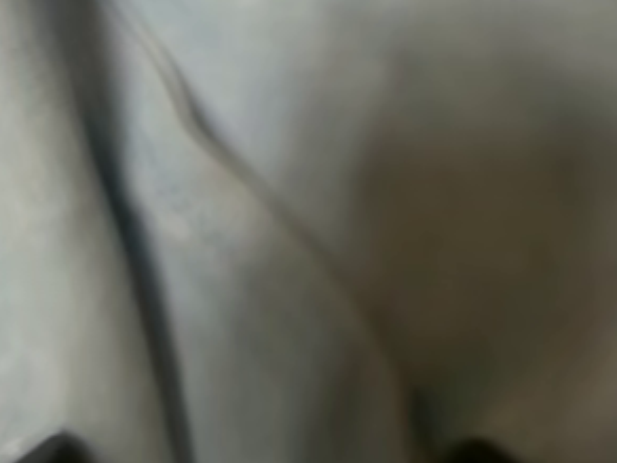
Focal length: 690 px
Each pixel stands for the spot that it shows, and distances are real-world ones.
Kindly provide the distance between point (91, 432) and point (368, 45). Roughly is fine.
Point (368, 45) lies at a distance from point (91, 432) of about 65 mm.
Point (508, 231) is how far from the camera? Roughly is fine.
Measured from the camera, point (508, 231) is 94 mm away.
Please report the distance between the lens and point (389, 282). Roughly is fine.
Relative to the camera, point (389, 282) sits at a depth of 97 mm.
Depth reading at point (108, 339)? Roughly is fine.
Along the camera's viewing axis, point (108, 339) is 94 mm out.
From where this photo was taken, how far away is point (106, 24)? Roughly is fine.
The depth of point (106, 24) is 97 mm.
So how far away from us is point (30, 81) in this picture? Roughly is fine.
Measured from the camera, point (30, 81) is 99 mm away.
